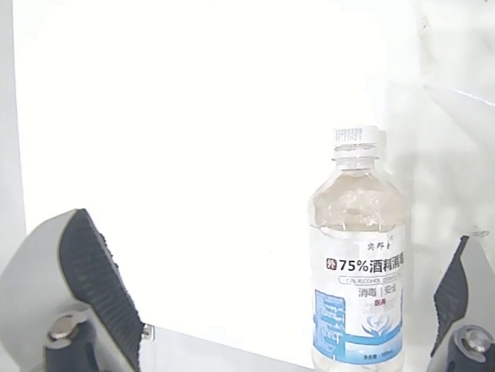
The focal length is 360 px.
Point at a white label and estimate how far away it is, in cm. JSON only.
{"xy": [355, 269], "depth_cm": 22.1}
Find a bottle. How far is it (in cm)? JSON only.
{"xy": [359, 212], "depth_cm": 21.9}
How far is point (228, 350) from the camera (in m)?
1.09
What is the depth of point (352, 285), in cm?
22.3
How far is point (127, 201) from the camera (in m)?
0.33
